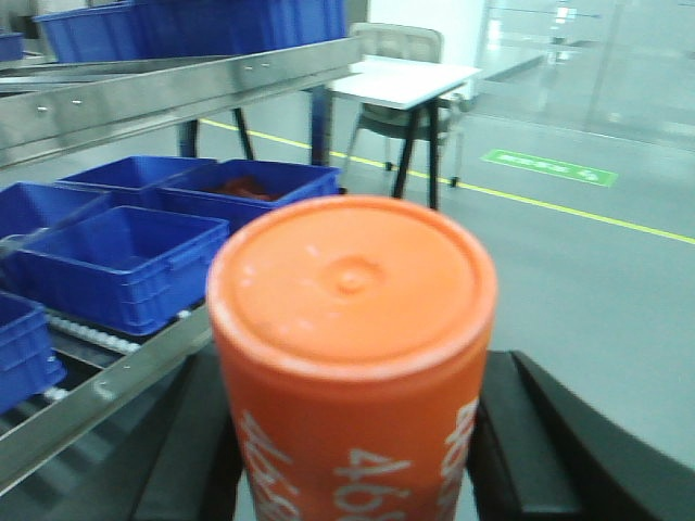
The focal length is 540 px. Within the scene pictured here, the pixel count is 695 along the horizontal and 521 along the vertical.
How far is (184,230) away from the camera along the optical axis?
59.60 inches

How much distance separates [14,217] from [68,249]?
0.26 metres

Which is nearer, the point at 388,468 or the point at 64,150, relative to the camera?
the point at 388,468

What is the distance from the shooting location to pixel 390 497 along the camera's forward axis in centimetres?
8.3

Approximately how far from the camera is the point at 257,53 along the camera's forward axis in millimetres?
1348

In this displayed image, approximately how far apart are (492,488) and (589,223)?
273.6 cm

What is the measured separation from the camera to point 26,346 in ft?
3.37

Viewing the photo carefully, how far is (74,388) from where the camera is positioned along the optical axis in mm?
1020

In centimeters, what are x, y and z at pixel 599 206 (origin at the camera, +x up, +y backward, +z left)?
(17.8, -276.7, -127.8)

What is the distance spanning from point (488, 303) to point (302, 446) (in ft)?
0.11

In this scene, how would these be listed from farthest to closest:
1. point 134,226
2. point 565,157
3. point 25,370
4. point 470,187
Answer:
point 565,157 → point 470,187 → point 134,226 → point 25,370

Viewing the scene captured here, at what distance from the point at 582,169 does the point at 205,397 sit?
11.437 ft

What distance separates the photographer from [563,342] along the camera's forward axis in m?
1.77

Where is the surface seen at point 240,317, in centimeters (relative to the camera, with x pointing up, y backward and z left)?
(-1.1, -7.9, 1.6)

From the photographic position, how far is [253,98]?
1268 millimetres

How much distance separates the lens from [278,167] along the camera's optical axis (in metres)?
1.85

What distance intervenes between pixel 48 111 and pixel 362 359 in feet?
3.13

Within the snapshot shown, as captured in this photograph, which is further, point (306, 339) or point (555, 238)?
point (555, 238)

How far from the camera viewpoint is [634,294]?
2.03 meters

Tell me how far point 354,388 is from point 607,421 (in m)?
0.04

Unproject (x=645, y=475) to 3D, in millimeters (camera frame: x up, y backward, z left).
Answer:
(-30, -69, -38)

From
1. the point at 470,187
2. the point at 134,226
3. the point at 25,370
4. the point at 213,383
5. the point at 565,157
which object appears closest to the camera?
the point at 213,383

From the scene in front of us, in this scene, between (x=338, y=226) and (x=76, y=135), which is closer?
(x=338, y=226)
